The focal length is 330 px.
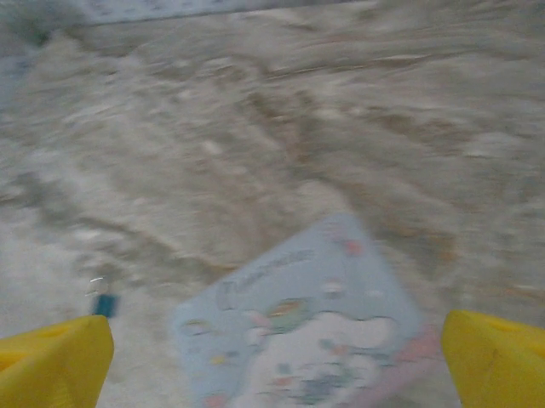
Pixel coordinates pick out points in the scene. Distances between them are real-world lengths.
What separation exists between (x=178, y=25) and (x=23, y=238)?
0.404 meters

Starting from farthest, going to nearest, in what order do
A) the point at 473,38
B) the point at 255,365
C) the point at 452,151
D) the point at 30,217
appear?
the point at 30,217 > the point at 473,38 > the point at 452,151 > the point at 255,365

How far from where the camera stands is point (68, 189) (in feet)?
1.526

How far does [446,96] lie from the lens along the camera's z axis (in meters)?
0.369

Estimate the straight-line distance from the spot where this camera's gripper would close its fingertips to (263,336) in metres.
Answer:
0.166

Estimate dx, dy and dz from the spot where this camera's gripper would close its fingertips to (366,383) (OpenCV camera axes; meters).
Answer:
(0.060, 0.083, 0.123)

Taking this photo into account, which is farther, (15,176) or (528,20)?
(15,176)

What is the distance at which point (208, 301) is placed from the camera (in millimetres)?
269

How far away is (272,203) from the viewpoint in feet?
1.225

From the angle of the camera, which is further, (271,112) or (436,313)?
(271,112)

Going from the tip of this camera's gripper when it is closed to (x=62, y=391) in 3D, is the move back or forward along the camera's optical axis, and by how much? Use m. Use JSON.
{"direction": "back", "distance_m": 0.019}

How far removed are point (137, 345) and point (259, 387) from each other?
17.7cm

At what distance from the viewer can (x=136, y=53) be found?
1.805ft

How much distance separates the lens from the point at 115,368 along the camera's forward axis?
34.4 centimetres

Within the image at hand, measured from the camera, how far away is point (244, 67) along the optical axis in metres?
0.470

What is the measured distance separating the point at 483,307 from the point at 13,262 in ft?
1.798

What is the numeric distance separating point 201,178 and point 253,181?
0.228ft

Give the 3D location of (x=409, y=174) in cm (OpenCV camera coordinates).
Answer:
(14.0, -3.0, 34.5)

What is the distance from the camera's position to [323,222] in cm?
27.0

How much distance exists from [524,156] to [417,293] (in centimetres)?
17.3

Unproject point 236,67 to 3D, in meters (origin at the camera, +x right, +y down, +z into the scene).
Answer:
(-0.054, -0.195, 0.475)

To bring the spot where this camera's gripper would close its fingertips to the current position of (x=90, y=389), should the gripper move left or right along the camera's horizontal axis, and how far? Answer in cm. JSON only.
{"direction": "left", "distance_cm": 4.9}

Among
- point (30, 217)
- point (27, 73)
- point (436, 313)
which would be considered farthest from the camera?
point (27, 73)

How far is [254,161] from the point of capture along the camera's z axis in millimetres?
403

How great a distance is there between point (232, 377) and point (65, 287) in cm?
27.6

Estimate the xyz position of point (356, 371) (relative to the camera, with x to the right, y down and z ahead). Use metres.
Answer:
(0.055, 0.113, 0.221)

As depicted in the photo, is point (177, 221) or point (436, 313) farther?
point (177, 221)
